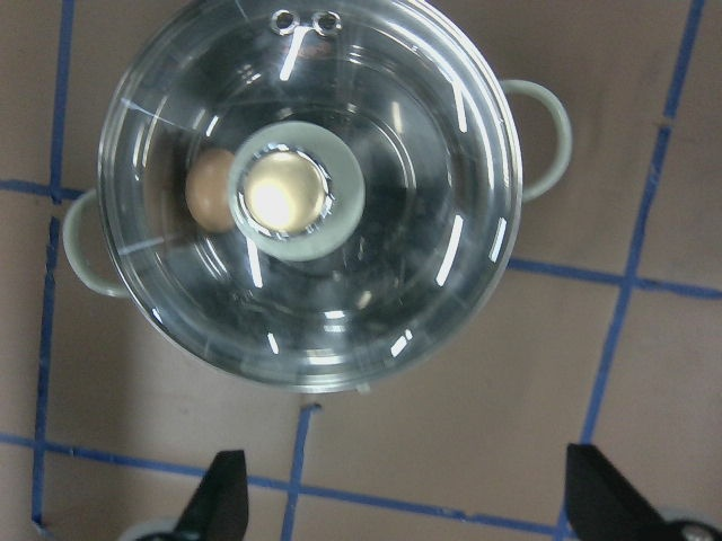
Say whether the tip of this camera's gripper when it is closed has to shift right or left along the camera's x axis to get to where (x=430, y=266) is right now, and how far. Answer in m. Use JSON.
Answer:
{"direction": "right", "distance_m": 0.032}

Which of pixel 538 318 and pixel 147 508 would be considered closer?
pixel 538 318

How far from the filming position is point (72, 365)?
0.470 m

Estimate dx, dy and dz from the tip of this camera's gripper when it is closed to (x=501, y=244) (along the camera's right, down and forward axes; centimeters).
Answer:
(6.7, -7.3, 14.1)

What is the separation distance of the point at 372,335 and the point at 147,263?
0.145 m

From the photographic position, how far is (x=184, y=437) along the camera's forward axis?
476 millimetres

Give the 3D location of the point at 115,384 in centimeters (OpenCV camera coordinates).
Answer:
(-22.2, 10.3, 47.1)

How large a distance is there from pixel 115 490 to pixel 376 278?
0.328 m

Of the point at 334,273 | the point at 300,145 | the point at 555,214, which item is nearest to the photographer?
the point at 300,145

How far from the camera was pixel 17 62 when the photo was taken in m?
0.428

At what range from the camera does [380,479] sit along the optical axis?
1.553ft

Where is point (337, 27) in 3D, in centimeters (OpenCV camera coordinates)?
(-1.5, -14.7, 31.7)

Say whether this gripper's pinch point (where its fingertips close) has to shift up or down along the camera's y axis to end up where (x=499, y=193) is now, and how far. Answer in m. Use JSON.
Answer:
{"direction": "up", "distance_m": 0.102}

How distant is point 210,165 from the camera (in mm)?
353

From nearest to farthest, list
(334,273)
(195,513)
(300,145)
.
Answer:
(195,513) < (300,145) < (334,273)

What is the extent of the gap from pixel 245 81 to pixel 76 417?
342mm

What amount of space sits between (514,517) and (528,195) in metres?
0.318

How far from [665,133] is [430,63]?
22.8cm

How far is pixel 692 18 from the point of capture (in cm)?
39.8

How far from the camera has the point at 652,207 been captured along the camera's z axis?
422 mm

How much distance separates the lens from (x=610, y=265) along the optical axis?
432 millimetres

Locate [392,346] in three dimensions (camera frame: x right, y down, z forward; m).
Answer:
(0.017, 0.046, 0.318)

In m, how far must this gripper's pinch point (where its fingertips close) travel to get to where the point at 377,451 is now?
0.326

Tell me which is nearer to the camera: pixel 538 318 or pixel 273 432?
pixel 538 318

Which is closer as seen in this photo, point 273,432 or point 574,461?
point 574,461

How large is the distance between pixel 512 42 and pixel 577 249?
17.3cm

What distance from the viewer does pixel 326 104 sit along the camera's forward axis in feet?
1.241
